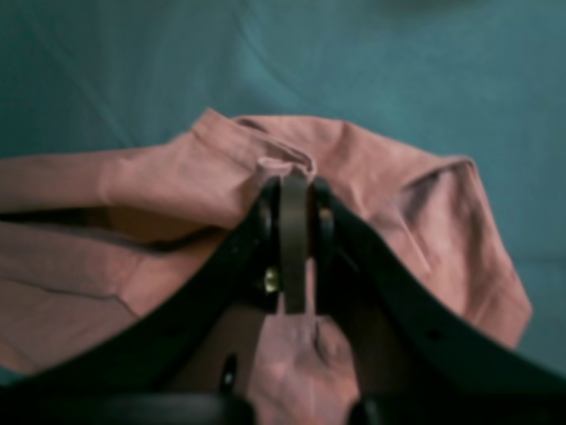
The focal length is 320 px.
Query: depth from camera for the point at (396, 207)
Use centimetres.
Result: 18.2 centimetres
Query: which of the point at (23, 38) and the point at (282, 18) does the camera see from farther away
Result: the point at (23, 38)
Query: Quick one: depth of the point at (177, 105) in centimetres?
Result: 25.2 centimetres
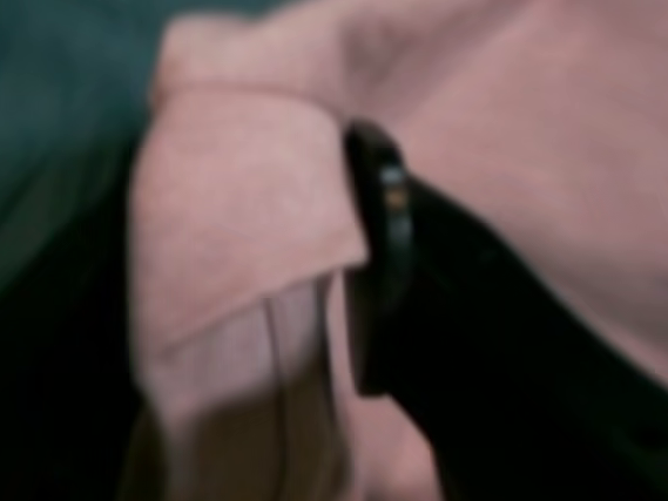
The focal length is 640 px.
Query: depth from camera for the point at (613, 108)
Use centimetres.
Result: 19.7 centimetres
Query: which of the point at (17, 174) and the point at (548, 60) does the camera see from farther away
Result: the point at (17, 174)
Query: Quick one: depth of the point at (634, 128) in centimetres?
Result: 19.7 centimetres
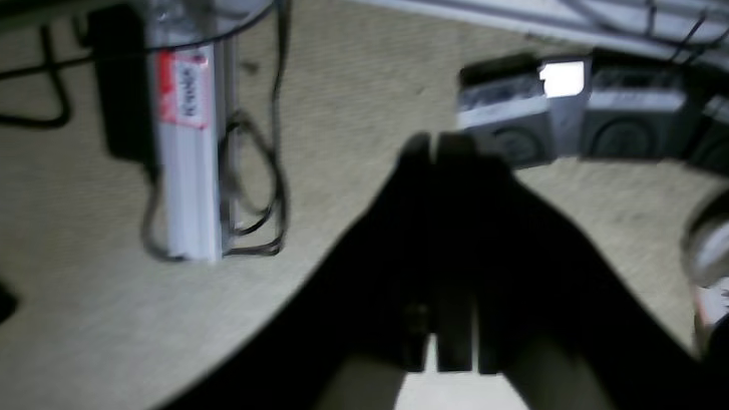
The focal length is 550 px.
Query: depth from camera for the point at (415, 103)
Use centimetres.
Result: 64.3 centimetres
Query: which of the point at (181, 238) and the point at (145, 331) does the camera see from farther away
Result: the point at (145, 331)
Query: Quick one: depth of the point at (667, 217) in centimetres?
Result: 63.8 centimetres
